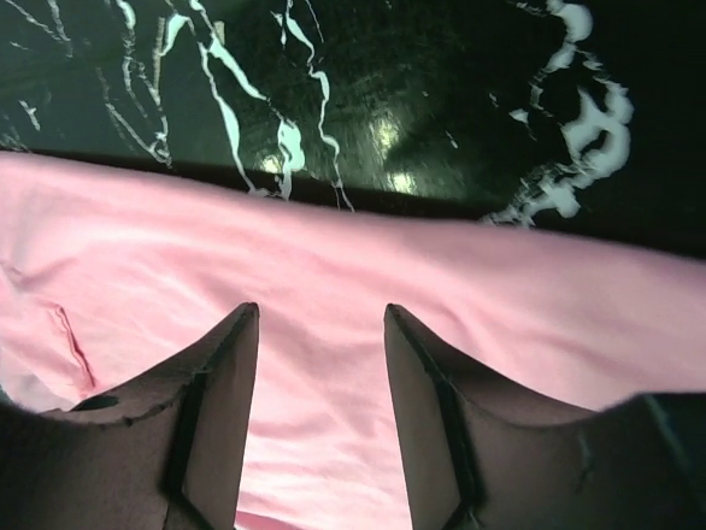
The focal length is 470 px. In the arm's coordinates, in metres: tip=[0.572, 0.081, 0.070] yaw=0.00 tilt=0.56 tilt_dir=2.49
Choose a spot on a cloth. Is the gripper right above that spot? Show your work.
Cloth: pixel (356, 270)
Where the gripper would land: (374, 244)
Error right in the picture ≈ -0.009 m
Error up in the picture ≈ -0.017 m
Picture right, in the arm's axes = (cos(yaw), sin(yaw)) = (cos(0.00), sin(0.00)) = (1.000, 0.000)
Picture up, in the arm's axes = (-sin(yaw), cos(yaw)) = (0.000, 1.000)
Move = error right × picture right + error up × picture up = -0.009 × (1.000, 0.000) + (-0.017) × (0.000, 1.000) = (-0.009, -0.017) m
Goal = tip + move = (0.572, 0.081) + (-0.009, -0.017) = (0.563, 0.064) m
Length of the move = √((-0.009)² + (-0.017)²) = 0.019 m
Lined up (within 0.02 m)? 0.019 < 0.02, so yes
